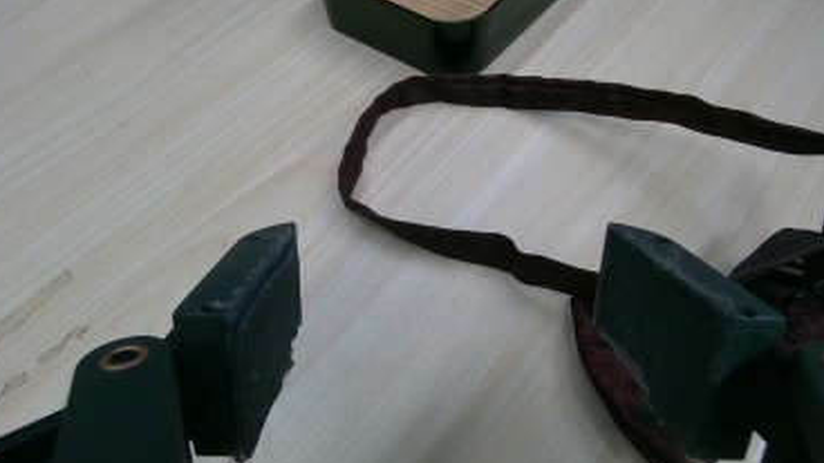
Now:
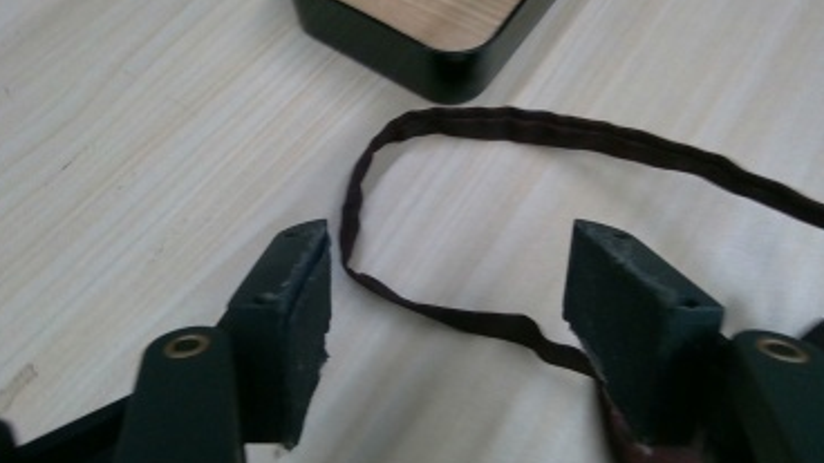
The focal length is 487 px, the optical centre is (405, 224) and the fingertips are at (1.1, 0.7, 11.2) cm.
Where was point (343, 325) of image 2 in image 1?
[335, 250]
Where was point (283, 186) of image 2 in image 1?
[300, 140]
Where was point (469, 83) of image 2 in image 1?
[470, 62]
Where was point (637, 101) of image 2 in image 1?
[627, 76]
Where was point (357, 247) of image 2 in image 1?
[359, 186]
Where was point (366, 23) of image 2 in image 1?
[379, 5]
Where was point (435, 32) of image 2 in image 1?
[440, 17]
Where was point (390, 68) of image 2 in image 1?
[404, 53]
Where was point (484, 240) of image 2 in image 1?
[474, 184]
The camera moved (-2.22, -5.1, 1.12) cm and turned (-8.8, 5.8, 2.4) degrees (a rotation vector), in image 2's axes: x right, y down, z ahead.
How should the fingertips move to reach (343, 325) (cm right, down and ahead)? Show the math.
In image 1: (335, 250)
Lens distortion: small
With the camera's turn undone = (335, 250) rotated by (8.8, -5.8, -2.4) degrees = (283, 179)
Parallax in y = 179 − 325 = -146 px
Pixels from centre = 179 − 224 = -45 px
Depth = (focal length × move down − pixels from centre × move ahead) / parallax = (487 × (-5.1) − (-45) × 1.12) / (-146) = (-2483.7 − (-50.4)) / (-146) = -2433.3 / (-146) = 16.7 cm
Right of the camera = (x − centre x) × depth / focal length = (343 − 405) × 16.7 / 487 = -2.1 cm
Down from the camera = (y − centre y) × depth / focal length = (325 − 224) × 16.7 / 487 = 3.5 cm
Offset = (right, down, depth) − fingertips = (-2.1, 3.5, 16.7) − (1.1, 0.7, 11.2) = (-3.2, 2.8, 5.5) cm
Between the fingers? no
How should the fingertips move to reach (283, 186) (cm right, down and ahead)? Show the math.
In image 1: (300, 140)
Lens distortion: small
With the camera's turn undone = (300, 140) rotated by (8.8, -5.8, -2.4) degrees = (236, 62)
Parallax in y = 62 − 186 = -124 px
Pixels from centre = 62 − 224 = -162 px
Depth = (focal length × move down − pixels from centre × move ahead) / parallax = (487 × (-5.1) − (-162) × 1.12) / (-124) = (-2483.7 − (-181.44)) / (-124) = -2302.26 / (-124) = 18.6 cm
Right of the camera = (x − centre x) × depth / focal length = (283 − 405) × 18.6 / 487 = -4.7 cm
Down from the camera = (y − centre y) × depth / focal length = (186 − 224) × 18.6 / 487 = -1.5 cm
Offset = (right, down, depth) − fingertips = (-4.7, -1.5, 18.6) − (1.1, 0.7, 11.2) = (-5.8, -2.2, 7.4) cm
Between the fingers? no
